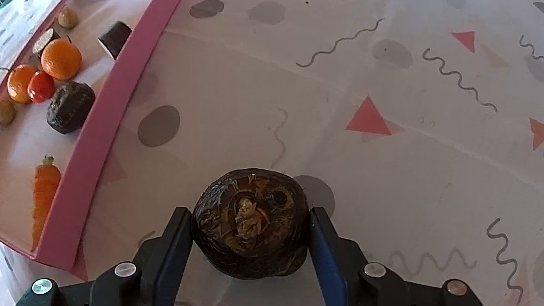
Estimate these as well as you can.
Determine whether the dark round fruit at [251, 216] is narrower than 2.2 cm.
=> no
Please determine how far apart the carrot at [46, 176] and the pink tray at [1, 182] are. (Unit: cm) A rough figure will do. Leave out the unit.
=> 10
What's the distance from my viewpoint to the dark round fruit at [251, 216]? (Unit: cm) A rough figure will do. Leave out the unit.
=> 10
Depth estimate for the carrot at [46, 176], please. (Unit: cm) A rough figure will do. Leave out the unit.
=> 16
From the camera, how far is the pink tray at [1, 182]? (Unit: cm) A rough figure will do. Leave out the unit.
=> 19
